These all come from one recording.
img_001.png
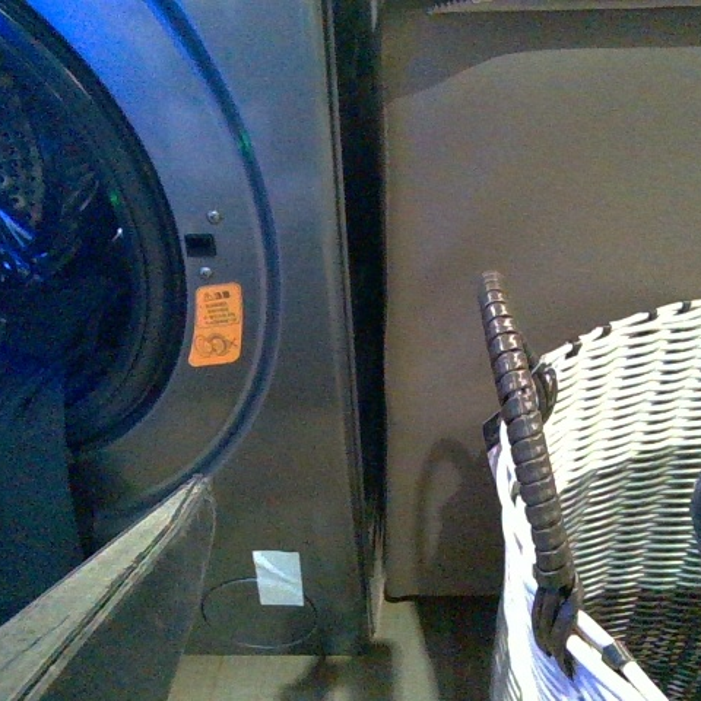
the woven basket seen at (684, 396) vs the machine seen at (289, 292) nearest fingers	the machine
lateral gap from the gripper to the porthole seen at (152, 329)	left: 17.7 cm
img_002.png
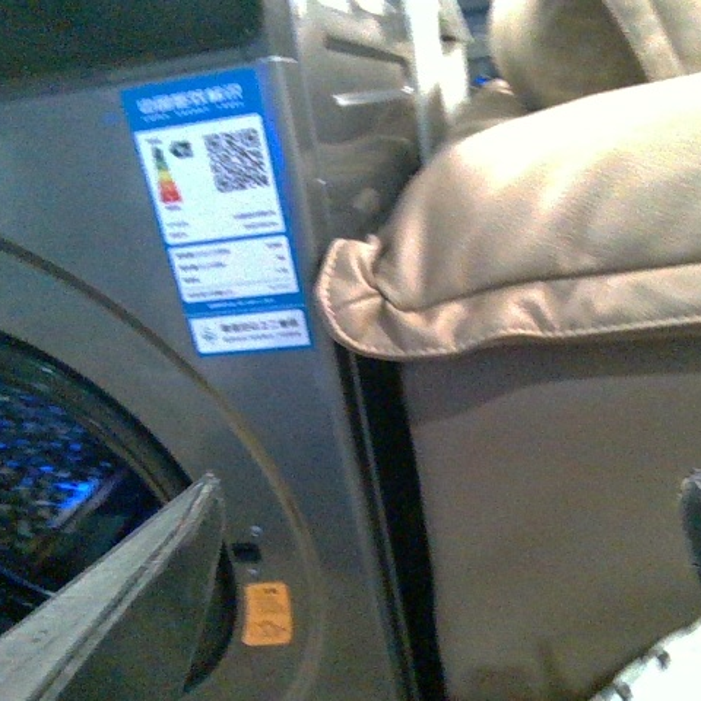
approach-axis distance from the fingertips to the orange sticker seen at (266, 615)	18.3 cm
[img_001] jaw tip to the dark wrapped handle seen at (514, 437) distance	10.1 cm
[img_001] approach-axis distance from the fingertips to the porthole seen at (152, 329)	28.6 cm
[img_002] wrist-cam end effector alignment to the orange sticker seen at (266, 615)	left: 9.6 cm, then down: 28.8 cm
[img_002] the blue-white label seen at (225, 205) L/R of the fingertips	left
